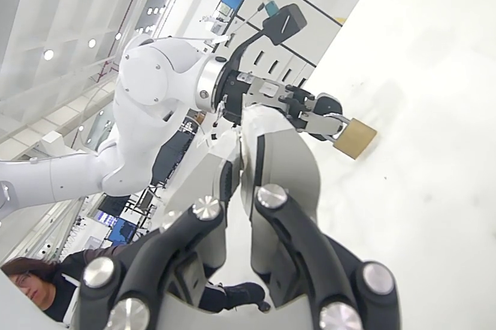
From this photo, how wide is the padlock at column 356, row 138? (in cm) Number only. 3.5
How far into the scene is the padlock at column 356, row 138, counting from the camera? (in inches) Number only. 14.0
